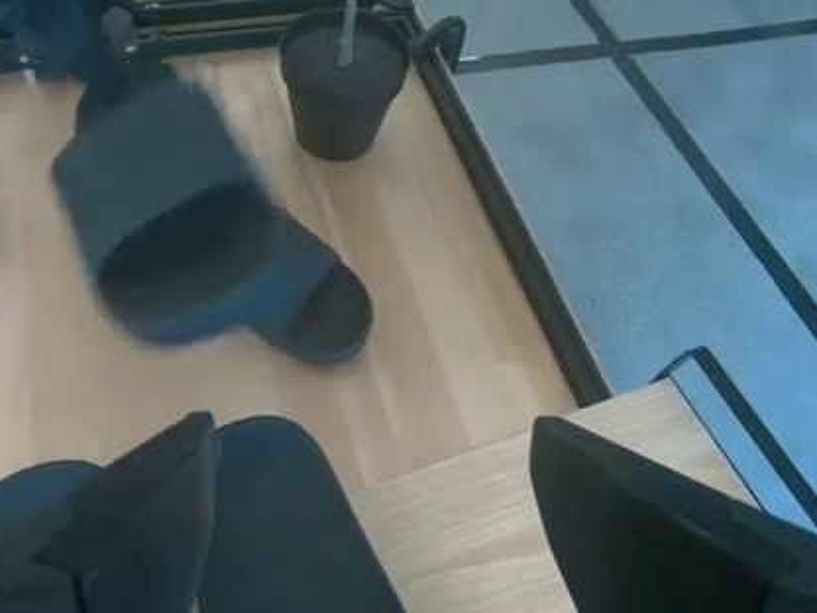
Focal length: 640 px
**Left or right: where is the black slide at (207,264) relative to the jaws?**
left

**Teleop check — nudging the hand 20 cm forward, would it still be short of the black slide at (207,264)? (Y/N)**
N

